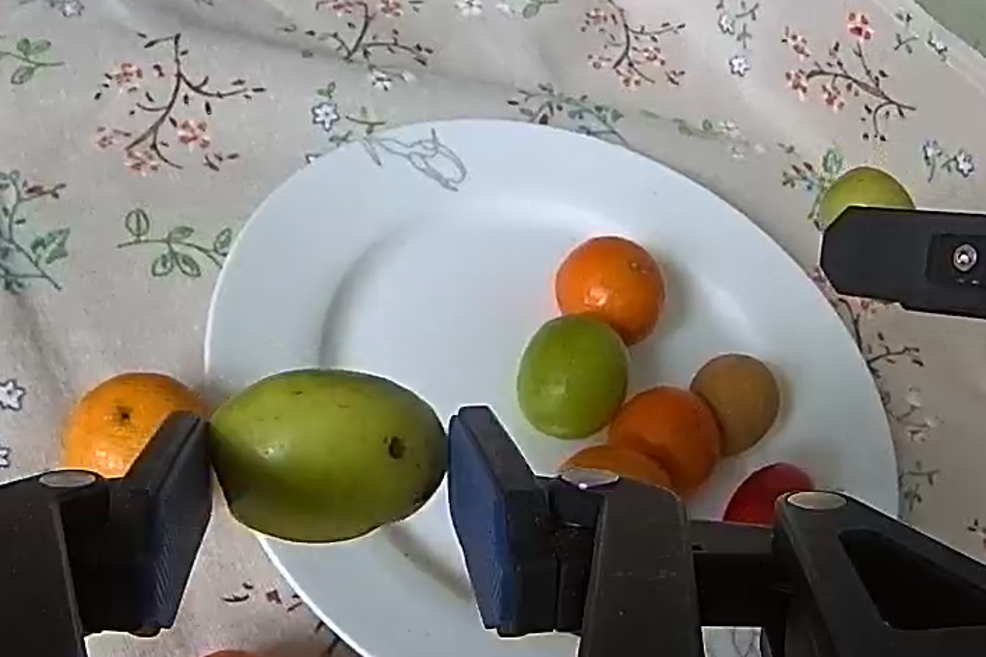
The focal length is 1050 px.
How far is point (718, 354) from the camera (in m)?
0.303
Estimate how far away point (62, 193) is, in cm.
30.1
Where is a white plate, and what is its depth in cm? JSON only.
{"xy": [408, 255], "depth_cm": 30.5}
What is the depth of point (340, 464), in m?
0.140
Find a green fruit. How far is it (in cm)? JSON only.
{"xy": [316, 456], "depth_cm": 14.0}
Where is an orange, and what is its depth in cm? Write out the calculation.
Location: (611, 280)
Opposite edges: (562, 262), (662, 306)
Size in the image = √((662 - 562)² + (306 - 262)²) = 109 px
Physical size ≈ 3.2 cm
Depth = focal length · physical size / size in the image = 1050 · 3.2 / 109 = 30.8 cm
